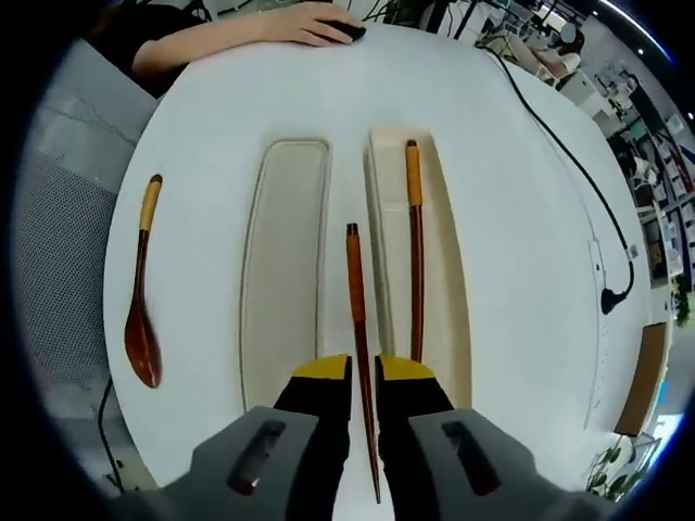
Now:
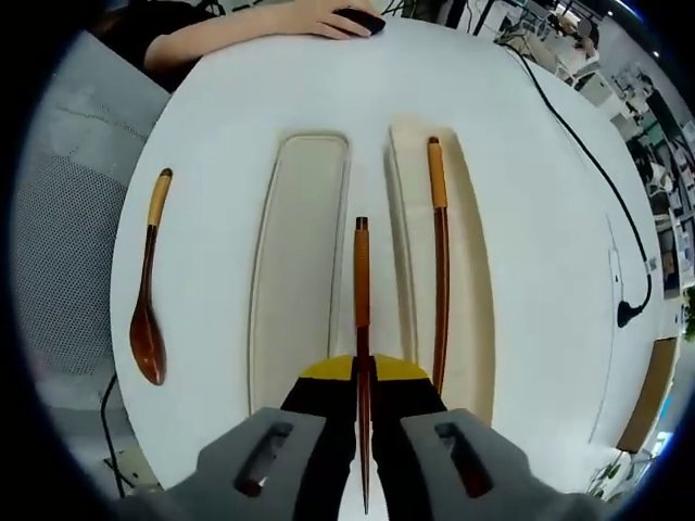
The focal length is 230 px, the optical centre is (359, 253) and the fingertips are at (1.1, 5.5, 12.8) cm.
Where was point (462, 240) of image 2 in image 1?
[435, 237]
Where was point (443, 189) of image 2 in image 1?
[419, 190]
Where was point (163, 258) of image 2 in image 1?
[155, 264]
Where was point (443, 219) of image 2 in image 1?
[418, 218]
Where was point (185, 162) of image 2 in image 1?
[173, 166]
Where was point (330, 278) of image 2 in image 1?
[315, 280]
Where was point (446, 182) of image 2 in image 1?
[422, 183]
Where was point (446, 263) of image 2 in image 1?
[421, 259]
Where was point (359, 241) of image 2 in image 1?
[351, 247]
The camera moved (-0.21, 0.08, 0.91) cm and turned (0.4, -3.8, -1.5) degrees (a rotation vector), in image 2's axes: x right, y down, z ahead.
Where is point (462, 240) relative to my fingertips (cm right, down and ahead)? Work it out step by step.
In image 1: (435, 237)
Lens distortion: small
With the camera's turn undone = (435, 237) rotated by (-0.4, 3.8, 1.5) degrees = (453, 240)
Parallax in x = 453 - 462 = -9 px, too small to triangulate
Depth by eye ≈ 13.4 cm
Right of the camera ≈ 6.5 cm
Down from the camera ≈ -0.8 cm
From the fingertips = (right, down, depth) - fingertips = (6.5, -0.8, 13.4) - (1.1, 5.5, 12.8) = (5.4, -6.3, 0.6) cm
Between the fingers? no
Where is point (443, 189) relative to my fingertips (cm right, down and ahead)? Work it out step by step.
In image 1: (419, 190)
Lens distortion: small
With the camera's turn undone = (419, 190) rotated by (-0.4, 3.8, 1.5) degrees = (437, 192)
Parallax in x = 437 - 443 = -6 px, too small to triangulate
Depth by eye ≈ 14.2 cm
Right of the camera ≈ 5.6 cm
Down from the camera ≈ -4.3 cm
From the fingertips = (right, down, depth) - fingertips = (5.6, -4.3, 14.2) - (1.1, 5.5, 12.8) = (4.5, -9.8, 1.4) cm
Between the fingers? no
